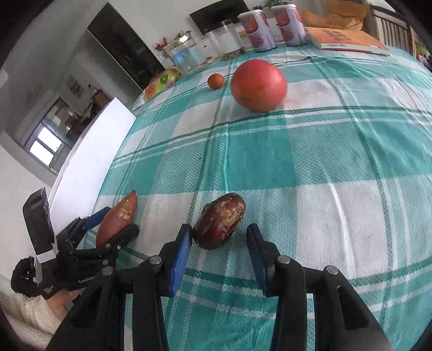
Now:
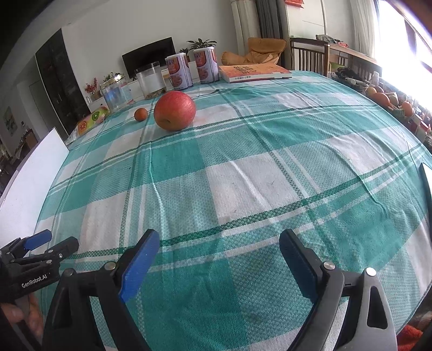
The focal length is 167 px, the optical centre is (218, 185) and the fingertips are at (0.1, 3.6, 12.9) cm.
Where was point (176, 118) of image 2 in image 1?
[262, 99]
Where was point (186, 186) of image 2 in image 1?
[268, 211]
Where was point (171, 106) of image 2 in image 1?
[255, 82]
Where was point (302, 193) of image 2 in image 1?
[393, 262]
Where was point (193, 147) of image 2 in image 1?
[283, 145]
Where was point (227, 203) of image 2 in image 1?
[311, 255]
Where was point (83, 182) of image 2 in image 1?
[147, 163]
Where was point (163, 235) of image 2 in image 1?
[228, 270]
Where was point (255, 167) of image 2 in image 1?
[358, 204]
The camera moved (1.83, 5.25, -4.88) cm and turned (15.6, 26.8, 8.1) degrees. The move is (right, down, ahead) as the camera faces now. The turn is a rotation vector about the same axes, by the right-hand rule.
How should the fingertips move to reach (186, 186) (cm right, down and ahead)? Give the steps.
Match in image 1: (268, 211)
Lens distortion: small
Without the rotation = (268, 211) rotated by (-15.6, -26.8, -8.1) degrees = (195, 258)
Disparity in y = 258 - 186 = 72 px
Pixels from centre = 258 - 185 = 73 px
Depth = (focal length · move down - pixels from centre · move ahead) / disparity = (167 · 5.25 - 73 · (-4.88)) / 72 = (876.75 - (-356.24)) / 72 = 1232.99 / 72 = 17.1 cm
Right of the camera = (x - centre x) · depth / focal length = (186 - 218) · 17.1 / 167 = -3.3 cm
Down from the camera = (y - centre y) · depth / focal length = (186 - 185) · 17.1 / 167 = 0.1 cm
From the fingertips = (right, down, depth) - fingertips = (-3.3, 0.1, 17.1) - (0.1, 3.6, 12.9) = (-3.4, -3.5, 4.2) cm
Between the fingers? no
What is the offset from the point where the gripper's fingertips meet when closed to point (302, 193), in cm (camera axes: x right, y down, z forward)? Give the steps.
Match in image 1: (393, 262)
Lens distortion: too large to triangulate
Estimated depth ≈ 14.2 cm
Right of the camera ≈ 7.9 cm
Down from the camera ≈ 0.8 cm
From the fingertips = (right, down, depth) - fingertips = (7.9, 0.8, 14.2) - (0.1, 3.6, 12.9) = (7.8, -2.8, 1.3) cm
Between the fingers? no
